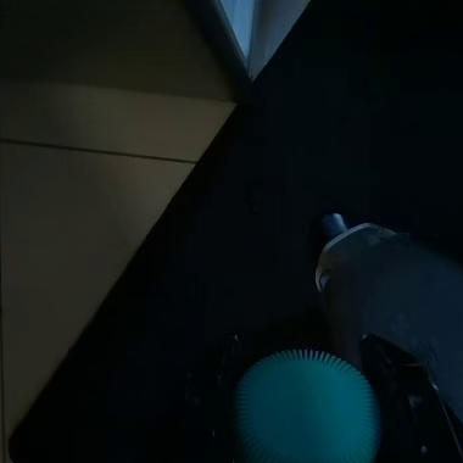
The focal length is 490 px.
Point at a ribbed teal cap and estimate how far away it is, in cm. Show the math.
Location: (307, 417)
Edges: (236, 434), (378, 434)
Span in pixels = 378 - 236 = 142 px
Real span ≈ 2.5 cm
Depth = focal length · real span / span in pixels = 490 · 2.5 / 142 = 8.6 cm
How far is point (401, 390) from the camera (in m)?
0.086
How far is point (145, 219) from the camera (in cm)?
62.4
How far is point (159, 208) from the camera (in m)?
0.621
